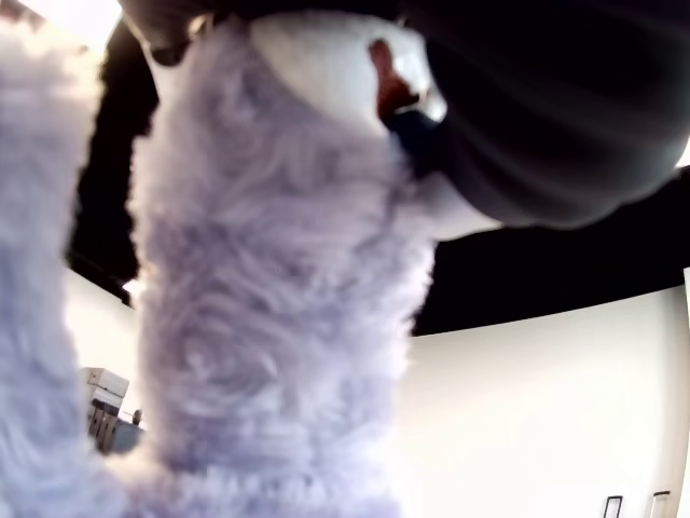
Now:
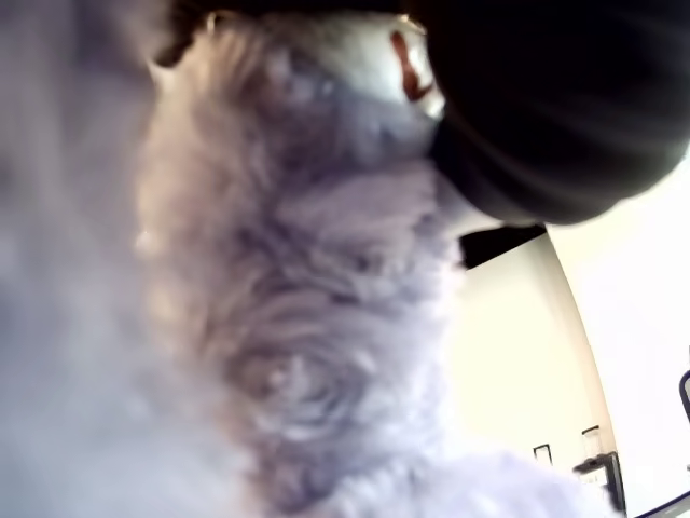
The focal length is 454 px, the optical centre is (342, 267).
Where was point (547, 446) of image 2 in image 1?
[620, 498]
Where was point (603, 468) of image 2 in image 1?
out of view
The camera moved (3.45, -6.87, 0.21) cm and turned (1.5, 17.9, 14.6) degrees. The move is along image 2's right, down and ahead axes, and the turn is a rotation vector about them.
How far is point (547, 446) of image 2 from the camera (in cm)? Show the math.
Match in image 1: (620, 498)
Lens distortion: too large to triangulate
Depth ~ 300.9 cm
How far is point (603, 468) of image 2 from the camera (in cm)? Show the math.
Match in image 1: out of view, so can't triangulate
Depth ~ 259.6 cm
